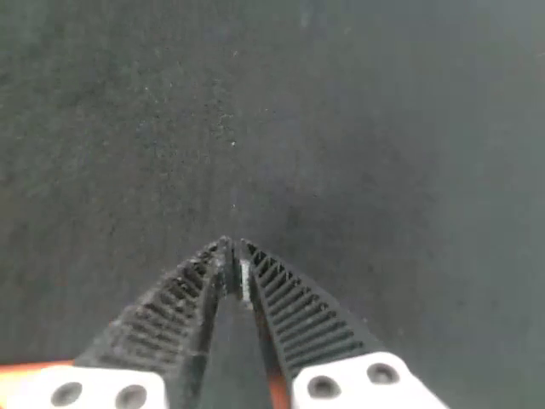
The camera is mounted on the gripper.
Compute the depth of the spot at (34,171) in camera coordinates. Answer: Approximately 0.165 metres.
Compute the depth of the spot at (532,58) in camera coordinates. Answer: Approximately 0.284 metres.
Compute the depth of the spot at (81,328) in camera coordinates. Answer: Approximately 0.164 metres.
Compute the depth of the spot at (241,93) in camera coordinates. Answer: Approximately 0.202 metres.
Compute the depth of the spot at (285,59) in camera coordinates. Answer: Approximately 0.214 metres.
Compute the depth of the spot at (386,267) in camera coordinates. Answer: Approximately 0.219 metres.
